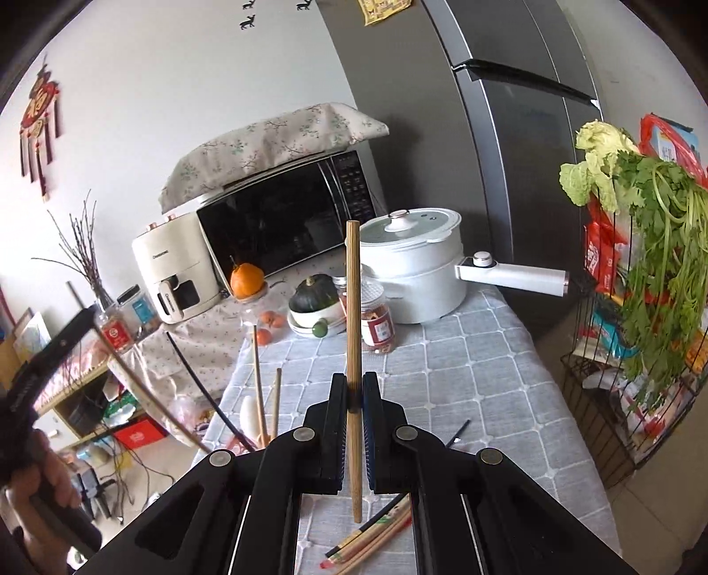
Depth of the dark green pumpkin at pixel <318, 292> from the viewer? 0.561m
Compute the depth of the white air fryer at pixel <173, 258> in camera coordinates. 0.609m
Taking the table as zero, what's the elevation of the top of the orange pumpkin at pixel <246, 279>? 0.188m
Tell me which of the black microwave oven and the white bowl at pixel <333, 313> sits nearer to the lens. The white bowl
